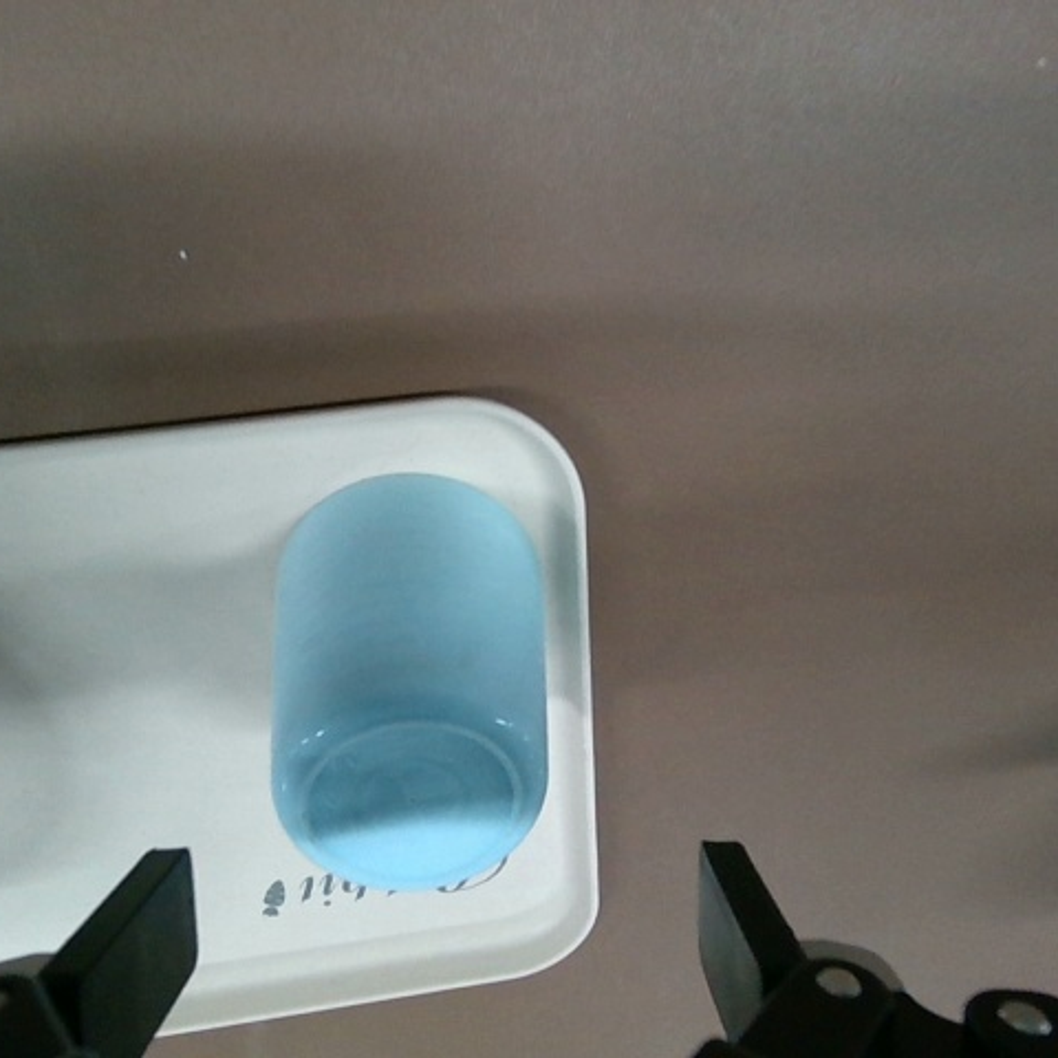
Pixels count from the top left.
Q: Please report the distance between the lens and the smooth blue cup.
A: I'd estimate 0.164 meters.
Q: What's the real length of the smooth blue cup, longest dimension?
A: I'd say 0.101 meters.
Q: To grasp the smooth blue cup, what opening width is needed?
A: Just about 0.059 meters.
